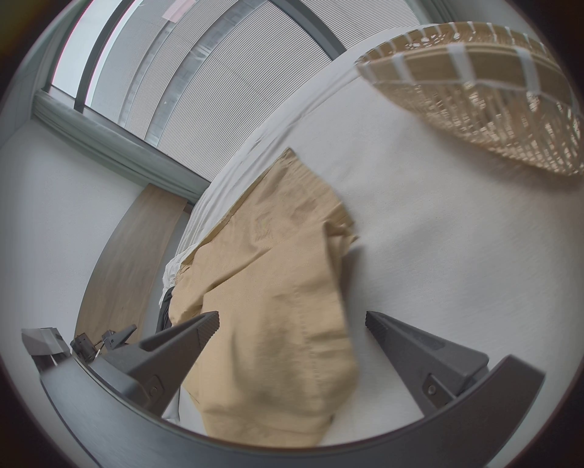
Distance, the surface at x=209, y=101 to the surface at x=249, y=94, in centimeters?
Somewhere around 28.5 centimeters.
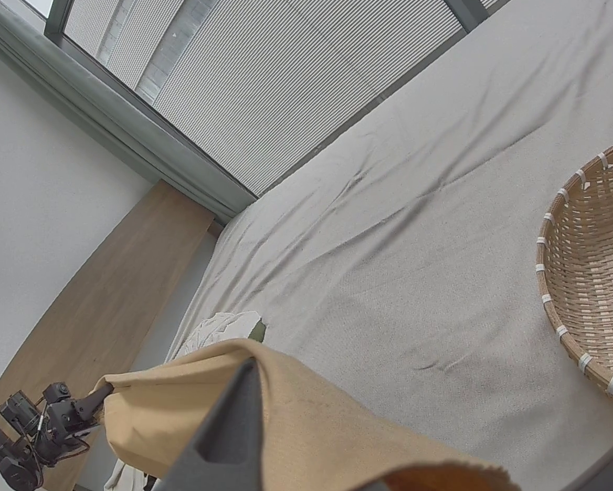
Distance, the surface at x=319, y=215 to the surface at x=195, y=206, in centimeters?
Somewhere around 96.8 centimeters.
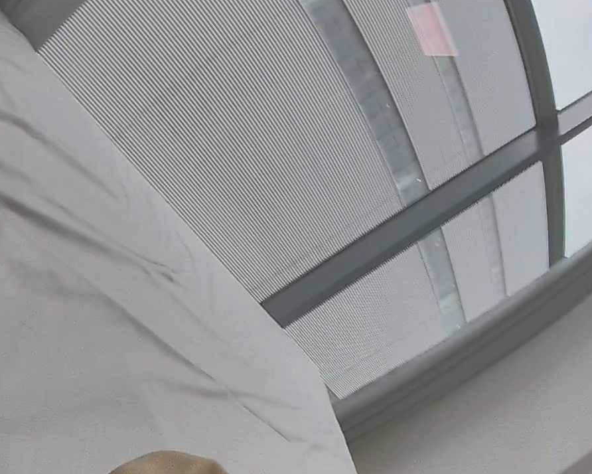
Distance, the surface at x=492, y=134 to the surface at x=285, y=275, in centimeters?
Somewhere around 117.7 centimeters.
